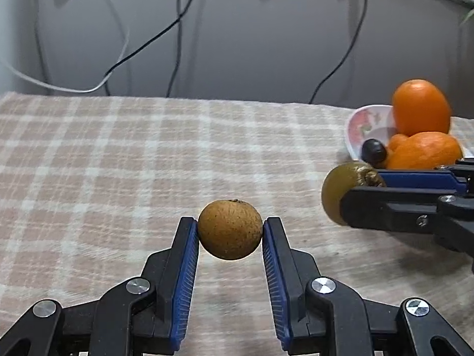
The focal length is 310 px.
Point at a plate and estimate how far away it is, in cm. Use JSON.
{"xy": [368, 124], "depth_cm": 31.7}
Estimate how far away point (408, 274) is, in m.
0.206
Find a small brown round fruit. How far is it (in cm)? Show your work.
Position in the image: (229, 229)
Edges: (197, 230), (262, 230)
Apparent size = 262 - 197 = 65 px
Real size ≈ 2.4 cm
Depth = focal length * real size / apparent size = 310 * 2.4 / 65 = 11.4 cm
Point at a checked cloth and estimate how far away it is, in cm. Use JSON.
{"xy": [84, 175], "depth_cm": 24.5}
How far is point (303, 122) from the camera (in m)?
0.344
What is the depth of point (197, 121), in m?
0.316
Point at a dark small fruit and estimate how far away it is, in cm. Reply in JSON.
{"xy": [374, 150], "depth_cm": 25.7}
